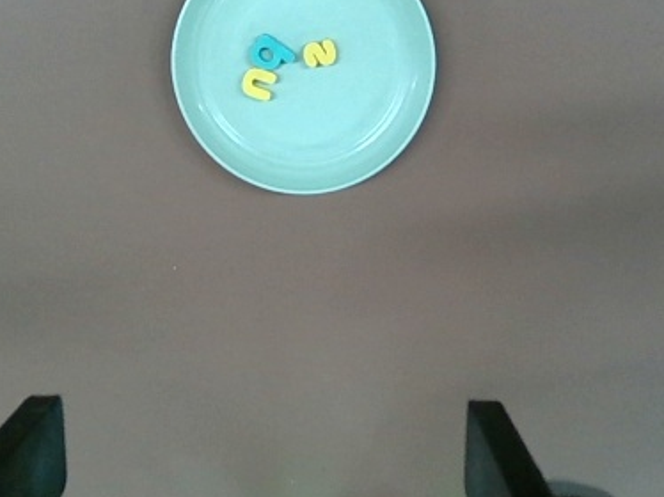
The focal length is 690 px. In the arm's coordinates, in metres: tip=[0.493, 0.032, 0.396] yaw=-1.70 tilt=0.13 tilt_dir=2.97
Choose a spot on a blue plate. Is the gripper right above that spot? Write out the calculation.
Blue plate: pixel (334, 123)
Spot straight below the gripper: (301, 119)
Error right in the image ≈ 0.027 m
Error up in the image ≈ -0.003 m
Image right, in the arm's axes = (cos(yaw), sin(yaw)) = (cos(-1.70), sin(-1.70)) = (-0.129, -0.992)
Image up, in the arm's axes = (-sin(yaw), cos(yaw)) = (0.992, -0.129)
Move = error right · image right + error up · image up = 0.027 · (-0.129, -0.992) + (-0.003) · (0.992, -0.129) = (-0.006, -0.026) m
Target = tip + move = (0.493, 0.032) + (-0.006, -0.026) = (0.487, 0.006) m
Distance to move = √((-0.006)² + (-0.026)²) = 0.027 m
Lined up (within 0.02 m)? 0.027 ≥ 0.02, so no
